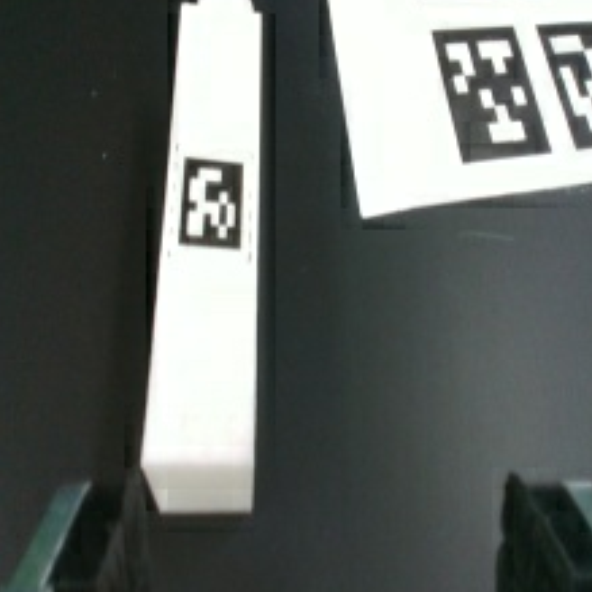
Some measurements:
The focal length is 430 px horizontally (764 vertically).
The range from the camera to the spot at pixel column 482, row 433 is 16.3 cm.
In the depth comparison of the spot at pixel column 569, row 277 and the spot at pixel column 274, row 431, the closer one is the spot at pixel column 274, row 431.
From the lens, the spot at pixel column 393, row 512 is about 15.2 cm away.
